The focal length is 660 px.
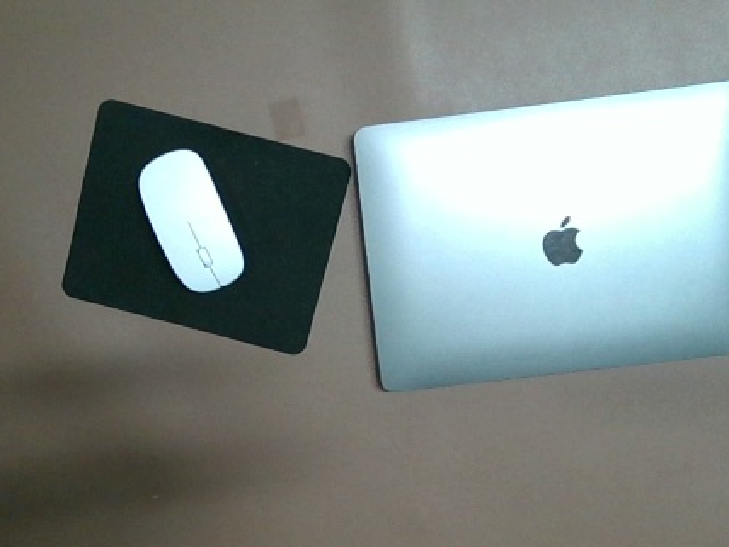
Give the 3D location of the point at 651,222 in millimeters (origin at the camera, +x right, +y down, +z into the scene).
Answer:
(221, -38, 533)

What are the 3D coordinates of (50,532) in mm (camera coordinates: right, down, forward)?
(-274, 226, 539)

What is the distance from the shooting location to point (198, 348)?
53.3 cm

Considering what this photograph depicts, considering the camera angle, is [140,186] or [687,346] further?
[687,346]

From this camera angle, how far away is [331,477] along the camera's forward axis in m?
0.545

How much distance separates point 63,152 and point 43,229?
0.064 metres

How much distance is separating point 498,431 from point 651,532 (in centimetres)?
15.9

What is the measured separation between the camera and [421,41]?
1.714 feet

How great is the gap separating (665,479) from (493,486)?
143 millimetres

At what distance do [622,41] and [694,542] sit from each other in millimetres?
412

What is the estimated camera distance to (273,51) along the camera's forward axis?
519mm

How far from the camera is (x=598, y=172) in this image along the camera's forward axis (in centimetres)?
52.8

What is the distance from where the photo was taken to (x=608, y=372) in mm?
547

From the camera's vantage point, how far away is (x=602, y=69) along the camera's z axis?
529mm

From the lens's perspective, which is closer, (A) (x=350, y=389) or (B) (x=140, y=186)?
(B) (x=140, y=186)

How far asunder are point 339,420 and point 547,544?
0.682ft

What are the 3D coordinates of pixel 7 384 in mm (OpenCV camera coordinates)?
(-301, 93, 529)

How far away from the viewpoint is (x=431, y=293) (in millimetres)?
530

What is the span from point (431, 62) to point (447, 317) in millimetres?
197

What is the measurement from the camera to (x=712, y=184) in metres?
0.533
